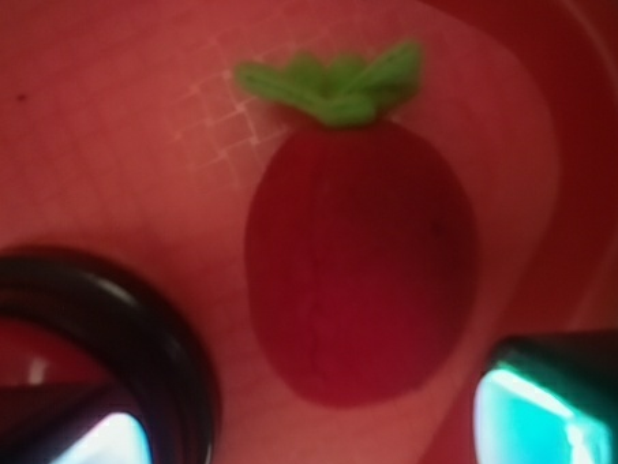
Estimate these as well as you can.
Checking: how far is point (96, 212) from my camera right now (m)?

About 0.114 metres from the camera.

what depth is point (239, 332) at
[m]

The camera is 0.116 metres from point (239, 332).

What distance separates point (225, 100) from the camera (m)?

Around 0.109 metres.

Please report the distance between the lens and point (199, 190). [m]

The depth is 0.112 metres.

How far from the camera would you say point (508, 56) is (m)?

Roughly 0.103 metres from the viewpoint.

